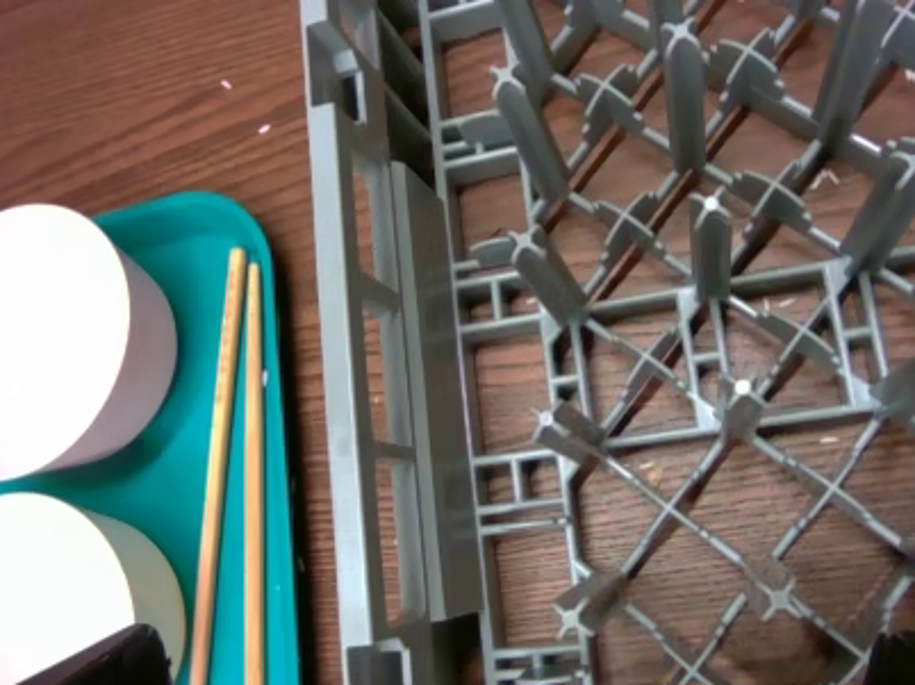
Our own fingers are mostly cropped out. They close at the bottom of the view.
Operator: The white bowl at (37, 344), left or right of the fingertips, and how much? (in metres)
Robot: Best guess: 0.225 metres to the left.
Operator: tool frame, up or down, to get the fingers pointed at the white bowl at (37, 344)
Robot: Shift down.
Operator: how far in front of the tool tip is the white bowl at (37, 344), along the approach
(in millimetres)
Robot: Roughly 246 millimetres ahead of the tips.
